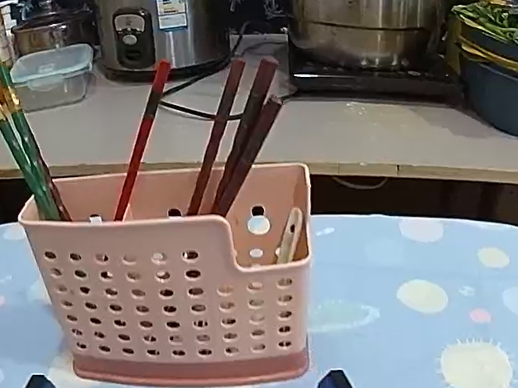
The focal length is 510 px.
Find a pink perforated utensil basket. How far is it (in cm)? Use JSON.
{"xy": [158, 296], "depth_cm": 33.2}
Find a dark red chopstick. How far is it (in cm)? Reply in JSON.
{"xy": [163, 65], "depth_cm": 31.1}
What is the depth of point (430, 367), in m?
0.36
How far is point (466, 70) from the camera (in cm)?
65.2
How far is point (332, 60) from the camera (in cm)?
73.8
